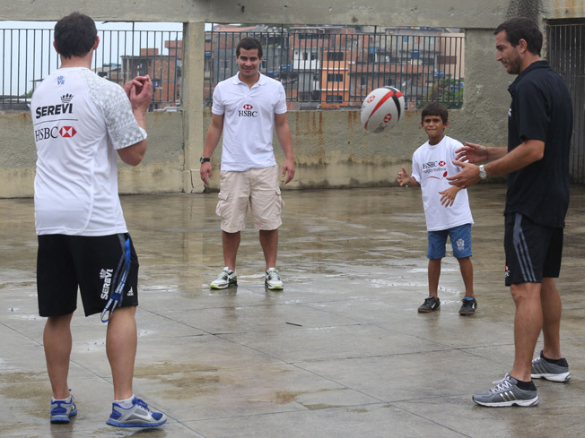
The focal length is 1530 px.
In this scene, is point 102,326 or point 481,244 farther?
point 481,244

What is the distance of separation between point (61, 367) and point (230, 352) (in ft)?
7.10

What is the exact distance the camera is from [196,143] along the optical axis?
84.4ft

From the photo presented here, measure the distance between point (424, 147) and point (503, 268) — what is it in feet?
9.21

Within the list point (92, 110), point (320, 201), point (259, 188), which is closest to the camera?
point (92, 110)

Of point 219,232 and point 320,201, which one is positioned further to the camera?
point 320,201

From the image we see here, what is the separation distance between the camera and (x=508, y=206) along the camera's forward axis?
8.32 meters

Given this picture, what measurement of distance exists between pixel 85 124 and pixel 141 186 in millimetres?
18323

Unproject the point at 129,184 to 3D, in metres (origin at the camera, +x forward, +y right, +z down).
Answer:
(25.26, -2.69, -0.58)

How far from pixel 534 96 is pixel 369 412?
185 centimetres

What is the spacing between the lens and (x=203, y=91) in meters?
26.1

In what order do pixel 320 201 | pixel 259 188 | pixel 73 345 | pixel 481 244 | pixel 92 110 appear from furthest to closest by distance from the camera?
1. pixel 320 201
2. pixel 481 244
3. pixel 259 188
4. pixel 73 345
5. pixel 92 110

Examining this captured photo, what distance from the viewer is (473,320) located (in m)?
11.0

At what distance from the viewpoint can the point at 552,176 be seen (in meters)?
8.15

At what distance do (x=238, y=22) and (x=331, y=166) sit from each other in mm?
3156

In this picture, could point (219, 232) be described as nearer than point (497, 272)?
No

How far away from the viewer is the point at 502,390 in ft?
25.6

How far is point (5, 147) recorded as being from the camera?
2431 cm

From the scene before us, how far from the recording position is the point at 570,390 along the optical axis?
8.30m

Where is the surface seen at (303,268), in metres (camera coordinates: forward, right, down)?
(14.48, 0.11, 0.47)

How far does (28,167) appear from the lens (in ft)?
80.4

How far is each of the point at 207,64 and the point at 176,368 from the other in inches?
699

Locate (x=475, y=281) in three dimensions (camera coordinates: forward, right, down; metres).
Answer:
(13.32, 1.59, 0.55)
